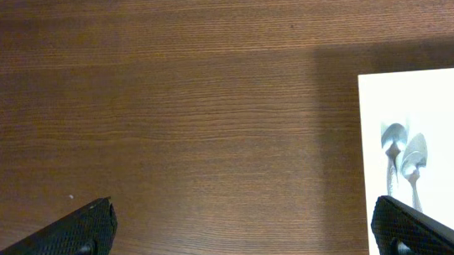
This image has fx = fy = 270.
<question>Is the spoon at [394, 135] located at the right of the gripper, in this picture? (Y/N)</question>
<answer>Y</answer>
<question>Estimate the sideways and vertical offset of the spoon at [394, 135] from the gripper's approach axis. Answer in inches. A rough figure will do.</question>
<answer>7 right; 3 down</answer>
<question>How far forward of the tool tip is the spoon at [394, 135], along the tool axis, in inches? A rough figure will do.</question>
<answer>8</answer>
